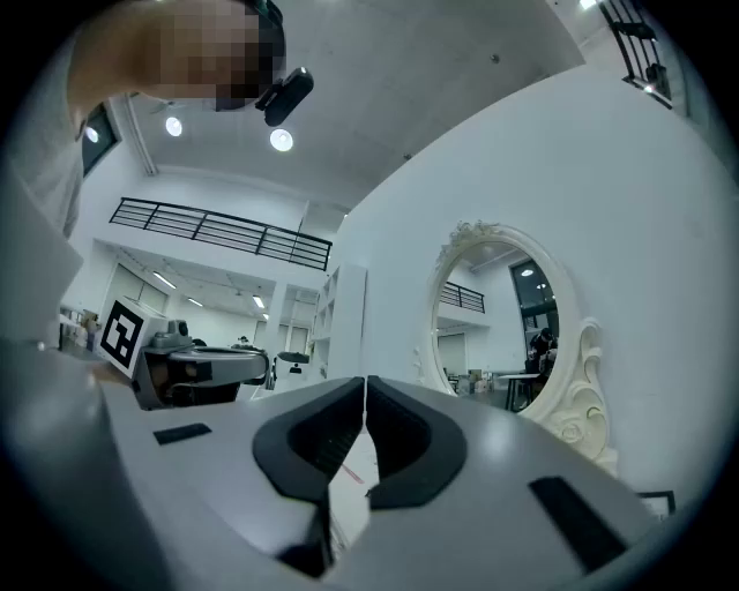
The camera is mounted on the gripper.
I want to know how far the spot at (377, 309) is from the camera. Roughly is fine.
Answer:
1.20 m.
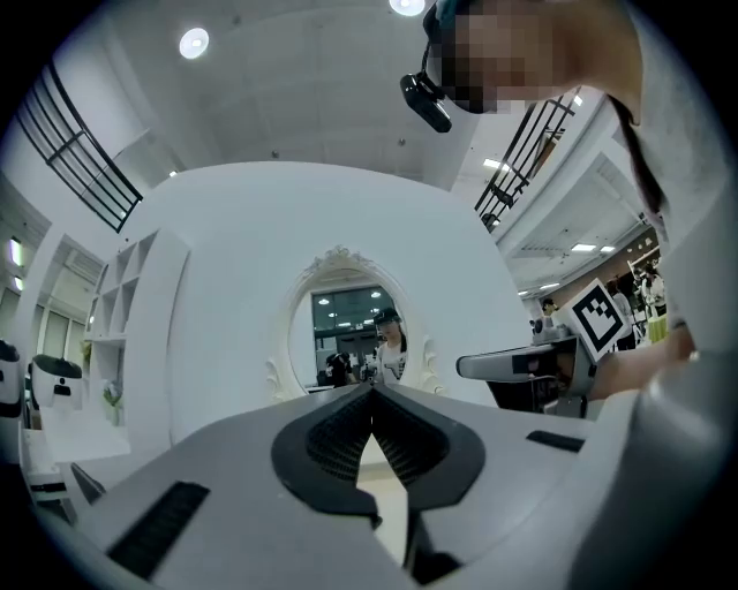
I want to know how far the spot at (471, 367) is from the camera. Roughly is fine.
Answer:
0.18 m.
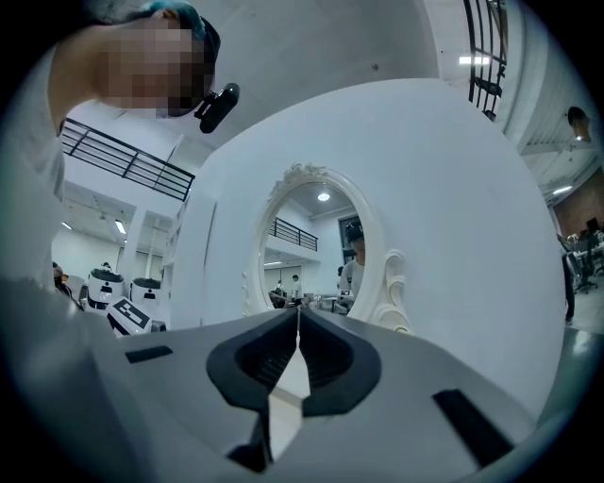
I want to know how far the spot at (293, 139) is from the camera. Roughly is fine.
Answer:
0.76 m.
